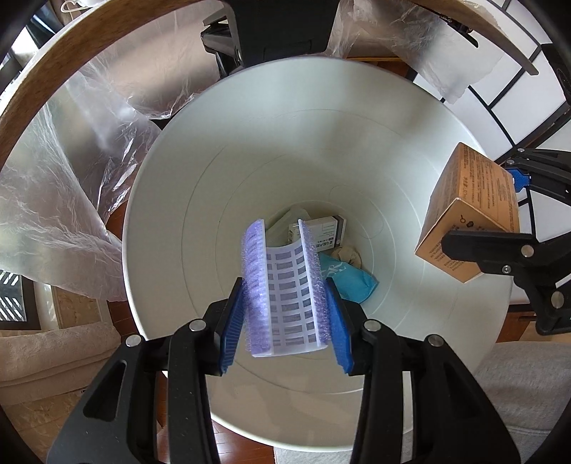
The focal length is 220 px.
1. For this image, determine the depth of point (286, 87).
0.145 metres
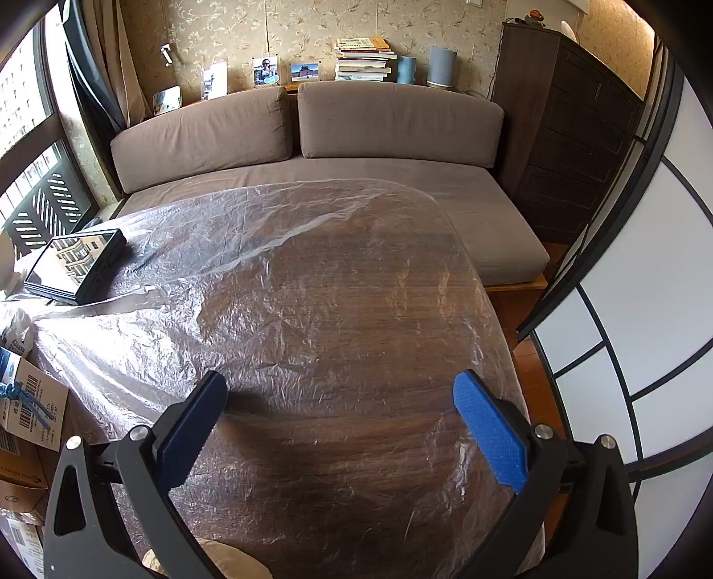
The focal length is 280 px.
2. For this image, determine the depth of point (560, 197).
1.033 metres
